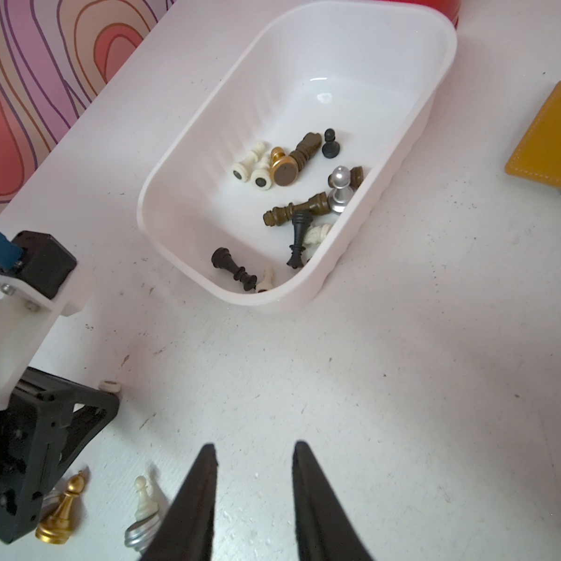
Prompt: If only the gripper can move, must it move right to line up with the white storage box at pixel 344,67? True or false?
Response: True

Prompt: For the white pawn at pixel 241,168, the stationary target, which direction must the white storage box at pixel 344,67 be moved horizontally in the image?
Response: Left

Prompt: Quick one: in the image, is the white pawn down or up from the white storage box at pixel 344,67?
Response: Down

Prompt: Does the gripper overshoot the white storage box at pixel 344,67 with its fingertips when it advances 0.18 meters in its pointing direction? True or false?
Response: False

